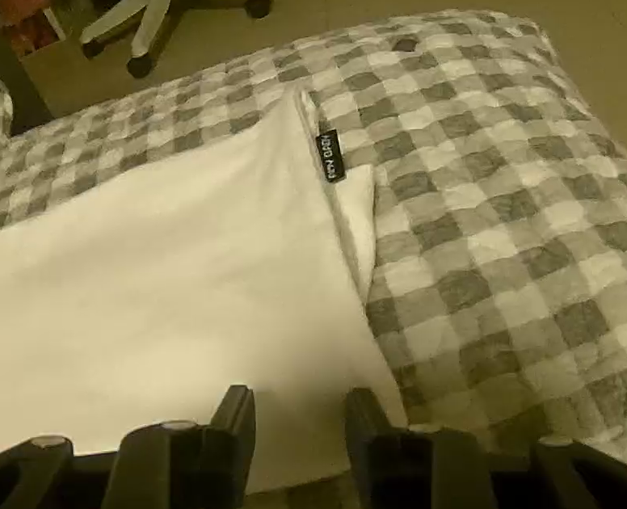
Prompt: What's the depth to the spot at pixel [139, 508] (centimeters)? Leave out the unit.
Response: 6.7

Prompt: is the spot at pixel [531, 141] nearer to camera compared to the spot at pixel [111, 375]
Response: No

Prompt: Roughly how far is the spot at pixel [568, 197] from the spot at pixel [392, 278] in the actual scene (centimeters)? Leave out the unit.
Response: 8.2

